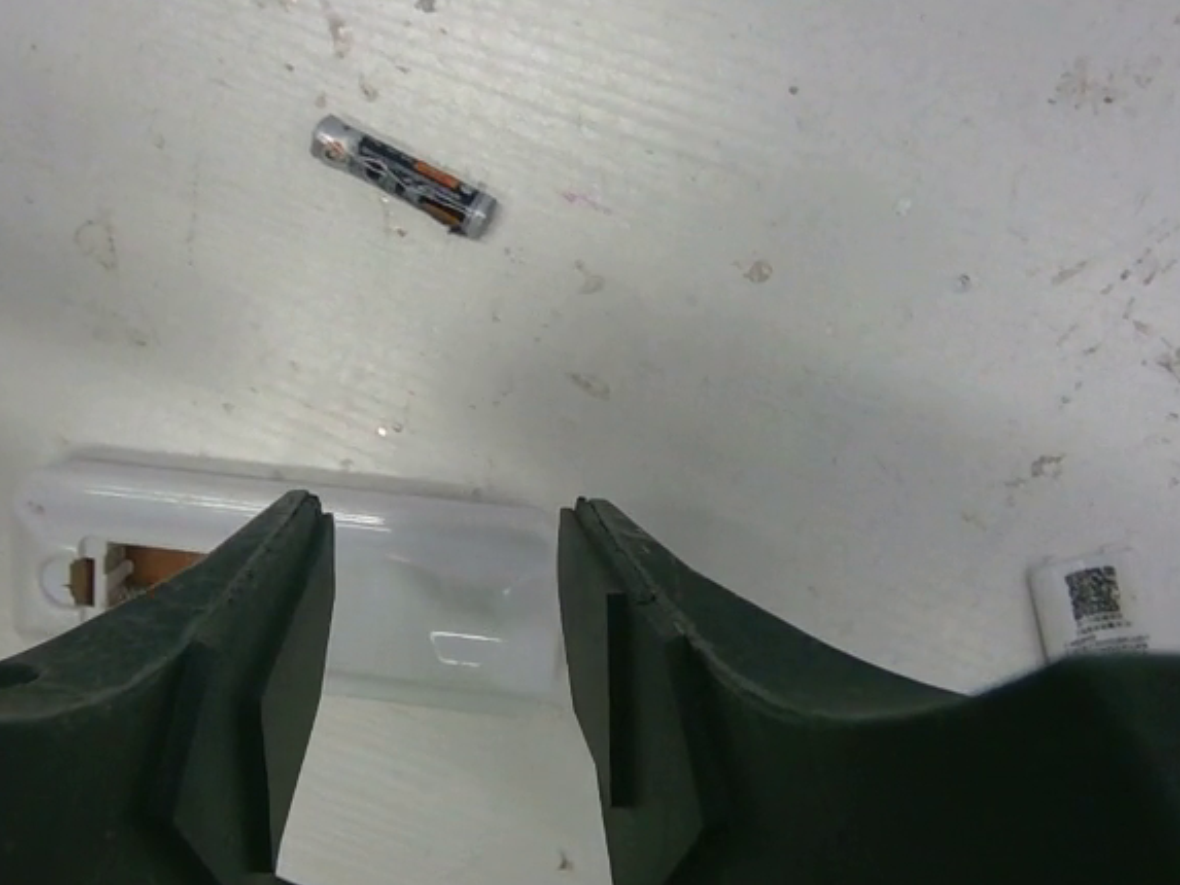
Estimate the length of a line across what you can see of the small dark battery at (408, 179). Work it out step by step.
Actual size ≈ 4.4 cm
Edge pixels: (315, 129), (489, 223)
Size in the image = √((489 - 315)² + (223 - 129)²) = 198 px
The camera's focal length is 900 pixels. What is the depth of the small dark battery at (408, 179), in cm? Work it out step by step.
Depth = focal length × actual size / size in the image = 900 × 4.4 / 198 = 20.0 cm
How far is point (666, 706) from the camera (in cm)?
7.8
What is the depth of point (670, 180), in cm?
19.7
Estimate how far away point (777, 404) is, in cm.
20.3
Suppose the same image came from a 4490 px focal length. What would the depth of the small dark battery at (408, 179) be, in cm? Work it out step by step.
Depth = focal length × actual size / size in the image = 4490 × 4.4 / 198 = 99.8 cm
